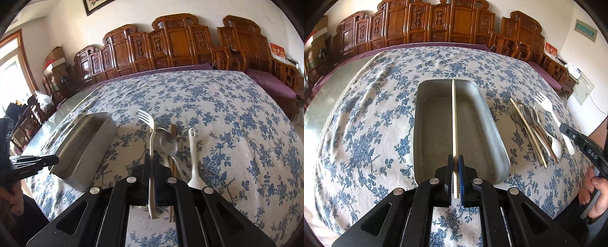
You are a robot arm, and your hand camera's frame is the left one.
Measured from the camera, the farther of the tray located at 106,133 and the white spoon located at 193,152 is the tray.
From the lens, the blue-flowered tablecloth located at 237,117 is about 24 cm away.
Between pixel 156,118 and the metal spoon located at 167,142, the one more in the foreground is the metal spoon located at 167,142.
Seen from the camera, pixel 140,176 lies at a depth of 9 cm.
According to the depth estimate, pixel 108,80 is 139 cm from the camera.
